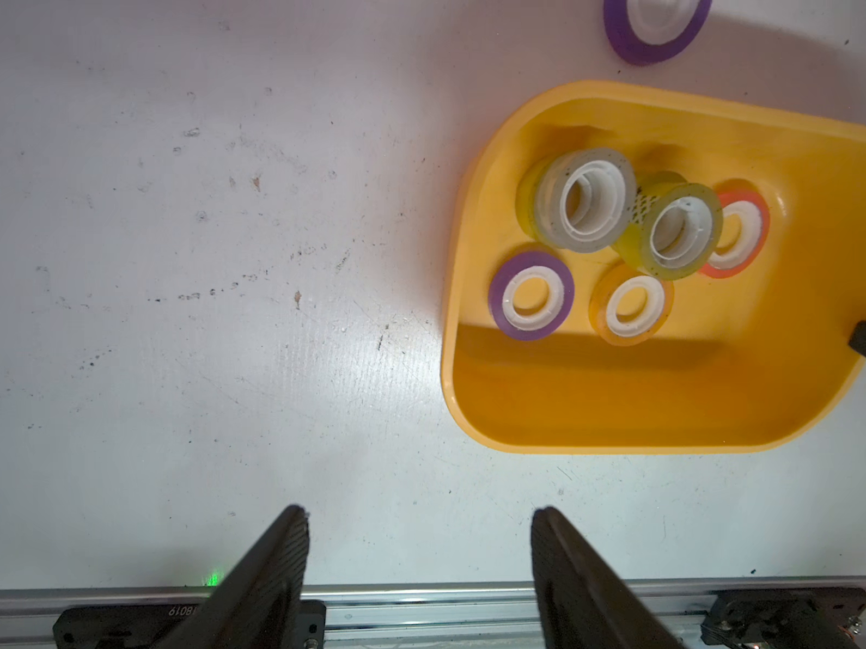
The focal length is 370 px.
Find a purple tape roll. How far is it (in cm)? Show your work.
Pixel: (534, 264)
Edges: (531, 251), (531, 340)
Apparent span = 340 - 251 = 89 px
Actual span ≈ 5.3 cm
Distance = focal length * actual span / apparent span = 370 * 5.3 / 89 = 22.0 cm
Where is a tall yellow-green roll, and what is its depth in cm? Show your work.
Pixel: (668, 241)
Edges: (633, 211), (715, 247)
Apparent span = sqrt((715 - 633)^2 + (247 - 211)^2) = 90 px
Actual span ≈ 4.9 cm
Distance = focal length * actual span / apparent span = 370 * 4.9 / 90 = 20.1 cm
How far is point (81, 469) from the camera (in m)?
0.24
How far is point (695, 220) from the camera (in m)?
0.20
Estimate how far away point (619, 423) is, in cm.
22.1
